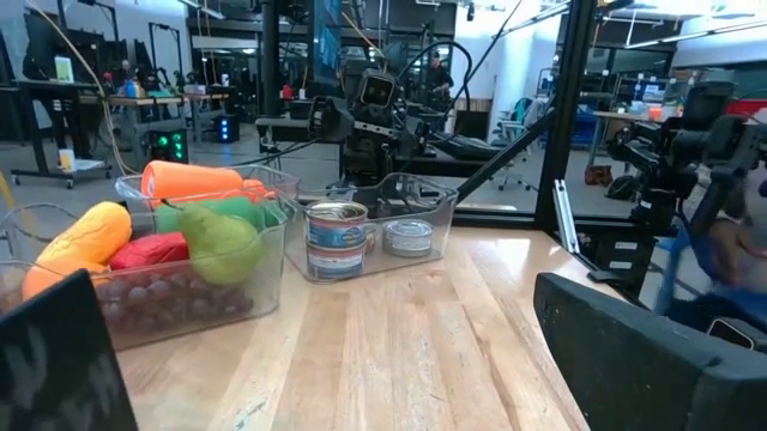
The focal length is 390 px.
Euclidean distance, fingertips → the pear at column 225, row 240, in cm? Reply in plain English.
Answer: Distance from the fingertips to the pear at column 225, row 240: 33.2 cm.
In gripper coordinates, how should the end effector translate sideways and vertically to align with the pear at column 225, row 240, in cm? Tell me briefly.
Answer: You'd move 17.4 cm to the left and 9.8 cm down.
